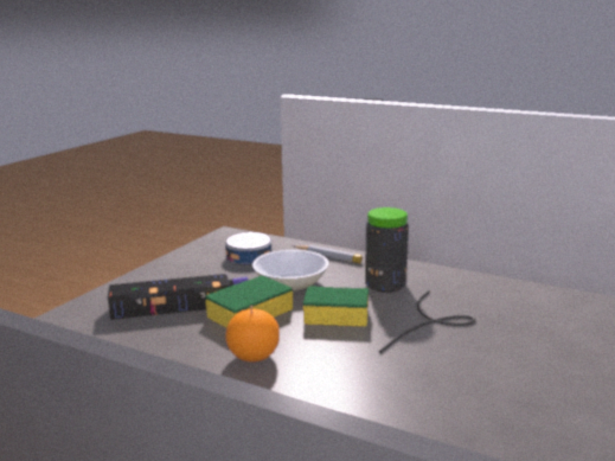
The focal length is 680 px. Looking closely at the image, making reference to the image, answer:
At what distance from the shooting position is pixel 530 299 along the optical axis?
3.499 ft

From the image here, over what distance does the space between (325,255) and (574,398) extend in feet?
1.805

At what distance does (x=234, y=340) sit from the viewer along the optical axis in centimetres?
86.9

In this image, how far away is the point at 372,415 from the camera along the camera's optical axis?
0.777 metres

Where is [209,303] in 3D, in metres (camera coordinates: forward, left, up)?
(1.006, 0.146, -0.109)

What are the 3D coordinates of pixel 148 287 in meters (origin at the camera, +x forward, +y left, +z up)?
(1.038, 0.243, -0.087)

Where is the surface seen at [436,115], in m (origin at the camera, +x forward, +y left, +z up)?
(1.400, -0.266, 0.237)

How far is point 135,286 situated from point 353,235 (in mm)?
660

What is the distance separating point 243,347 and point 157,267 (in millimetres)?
410

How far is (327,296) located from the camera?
1002 millimetres

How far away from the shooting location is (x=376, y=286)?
3.590ft

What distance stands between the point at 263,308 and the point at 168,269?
11.07 inches

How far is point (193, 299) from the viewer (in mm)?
1038

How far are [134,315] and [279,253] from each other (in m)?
0.276

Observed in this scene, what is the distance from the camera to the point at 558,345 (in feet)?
3.033

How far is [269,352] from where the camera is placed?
877 millimetres

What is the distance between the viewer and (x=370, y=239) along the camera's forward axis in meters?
1.079
